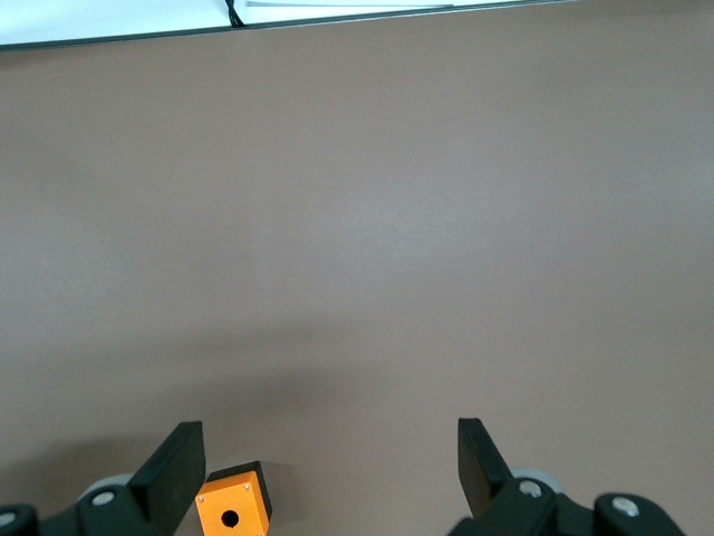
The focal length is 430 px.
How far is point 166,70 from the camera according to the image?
591 millimetres

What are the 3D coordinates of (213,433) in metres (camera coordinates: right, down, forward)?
(-0.201, 0.226, 0.593)

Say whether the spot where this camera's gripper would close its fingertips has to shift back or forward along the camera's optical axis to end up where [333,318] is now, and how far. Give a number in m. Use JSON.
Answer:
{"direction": "forward", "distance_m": 0.435}

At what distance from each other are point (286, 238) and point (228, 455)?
1.017 ft

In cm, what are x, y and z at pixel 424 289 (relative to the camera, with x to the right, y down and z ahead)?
(9.1, 2.8, 60.4)

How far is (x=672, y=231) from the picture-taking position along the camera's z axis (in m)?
0.616

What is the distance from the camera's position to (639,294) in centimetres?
61.5

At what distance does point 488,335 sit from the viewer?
0.607 m

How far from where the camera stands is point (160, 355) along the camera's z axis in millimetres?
590

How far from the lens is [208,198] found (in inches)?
23.34

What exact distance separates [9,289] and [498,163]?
695 millimetres

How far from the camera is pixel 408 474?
23.75 inches

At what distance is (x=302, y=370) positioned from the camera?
23.52 inches

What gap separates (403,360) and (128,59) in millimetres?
562

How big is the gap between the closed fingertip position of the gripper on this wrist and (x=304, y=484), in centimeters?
49.9

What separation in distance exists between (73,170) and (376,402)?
1.725 feet

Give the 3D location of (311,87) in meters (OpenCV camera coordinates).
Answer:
(-0.066, -0.253, 0.598)

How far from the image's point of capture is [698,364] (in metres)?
0.617

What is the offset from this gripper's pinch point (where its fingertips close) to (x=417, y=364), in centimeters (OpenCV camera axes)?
(9.2, 7.3, 44.0)

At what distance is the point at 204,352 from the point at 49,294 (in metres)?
0.225

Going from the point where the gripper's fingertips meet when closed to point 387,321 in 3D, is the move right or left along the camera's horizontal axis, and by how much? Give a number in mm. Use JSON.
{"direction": "right", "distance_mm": 50}

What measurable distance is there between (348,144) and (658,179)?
44.8 cm
